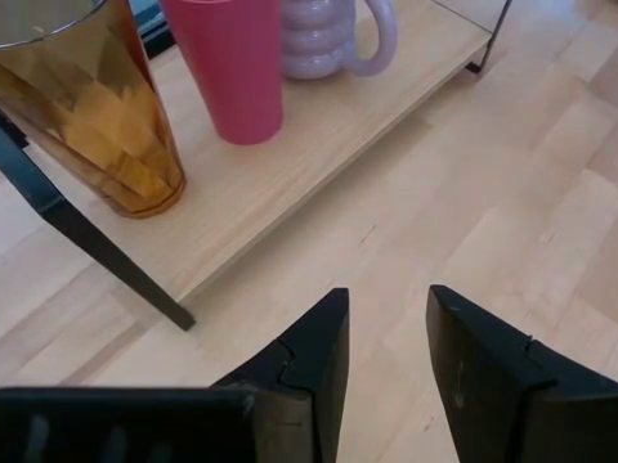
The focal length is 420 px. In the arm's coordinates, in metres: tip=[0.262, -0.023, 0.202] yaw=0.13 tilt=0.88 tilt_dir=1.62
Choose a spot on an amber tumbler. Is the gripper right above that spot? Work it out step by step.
Amber tumbler: at (49, 55)
Going straight down, the gripper lands at: (326, 414)
Error right in the image ≈ -0.133 m
Error up in the image ≈ 0.115 m
Image right, in the arm's axes = (cos(yaw), sin(yaw)) = (cos(0.13), sin(0.13)) = (0.992, 0.130)
Image up, in the arm's axes = (-sin(yaw), cos(yaw)) = (-0.130, 0.992)
Move = error right · image right + error up · image up = -0.133 · (0.992, 0.130) + 0.115 · (-0.130, 0.992) = (-0.147, 0.097) m
Goal = tip + move = (0.262, -0.023) + (-0.147, 0.097) = (0.115, 0.074) m
Distance to move = √((-0.147)² + 0.097²) = 0.176 m
Lined up (within 0.02 m)? 0.176 ≥ 0.02, so no
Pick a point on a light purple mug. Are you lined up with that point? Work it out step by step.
Light purple mug: at (321, 55)
Going straight down, the gripper lands at: (326, 414)
Error right in the image ≈ -0.016 m
Error up in the image ≈ 0.265 m
Image right, in the arm's axes = (cos(yaw), sin(yaw)) = (cos(0.13), sin(0.13)) = (0.992, 0.130)
Image up, in the arm's axes = (-sin(yaw), cos(yaw)) = (-0.130, 0.992)
Move = error right · image right + error up · image up = -0.016 · (0.992, 0.130) + 0.265 · (-0.130, 0.992) = (-0.050, 0.261) m
Goal = tip + move = (0.262, -0.023) + (-0.050, 0.261) = (0.212, 0.238) m
Distance to move = √((-0.050)² + 0.261²) = 0.266 m
Lined up (within 0.02 m)? 0.266 ≥ 0.02, so no
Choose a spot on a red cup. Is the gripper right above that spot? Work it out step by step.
Red cup: at (224, 30)
Going straight down, the gripper lands at: (326, 414)
Error right in the image ≈ -0.074 m
Error up in the image ≈ 0.187 m
Image right, in the arm's axes = (cos(yaw), sin(yaw)) = (cos(0.13), sin(0.13)) = (0.992, 0.130)
Image up, in the arm's axes = (-sin(yaw), cos(yaw)) = (-0.130, 0.992)
Move = error right · image right + error up · image up = -0.074 · (0.992, 0.130) + 0.187 · (-0.130, 0.992) = (-0.098, 0.176) m
Goal = tip + move = (0.262, -0.023) + (-0.098, 0.176) = (0.164, 0.153) m
Distance to move = √((-0.098)² + 0.176²) = 0.201 m
Lined up (within 0.02 m)? 0.201 ≥ 0.02, so no
